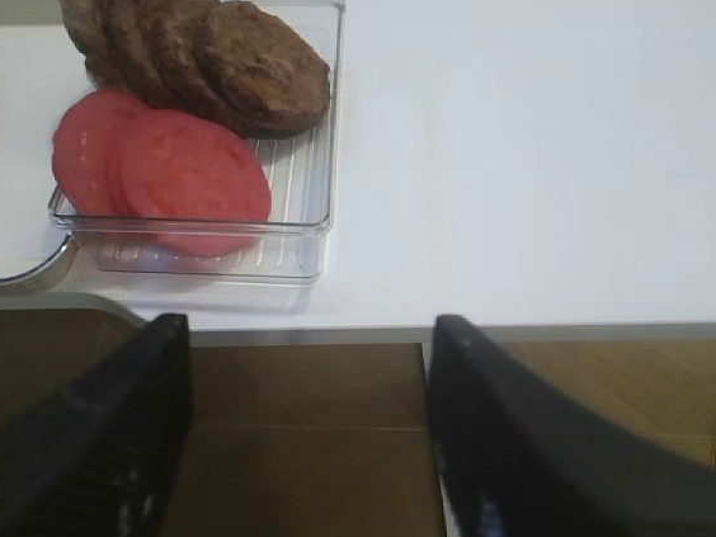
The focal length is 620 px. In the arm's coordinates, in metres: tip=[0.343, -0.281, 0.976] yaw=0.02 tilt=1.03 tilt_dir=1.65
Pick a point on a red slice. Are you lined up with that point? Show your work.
Red slice: at (90, 125)
Spot straight below the gripper: (344, 535)
Offset right in the image ≈ -0.118 m
Offset up in the image ≈ 0.175 m
Image right, in the arm's axes = (cos(yaw), sin(yaw)) = (cos(0.02), sin(0.02)) = (1.000, 0.020)
Image up, in the arm's axes = (-sin(yaw), cos(yaw)) = (-0.020, 1.000)
Move = offset right × image right + offset up × image up = -0.118 × (1.000, 0.020) + 0.175 × (-0.020, 1.000) = (-0.121, 0.173) m
New position = tip + move = (0.343, -0.281) + (-0.121, 0.173) = (0.222, -0.108) m
Distance to move = √((-0.121)² + 0.173²) = 0.211 m
Lined up (within 0.02 m)? 0.211 ≥ 0.02, so no
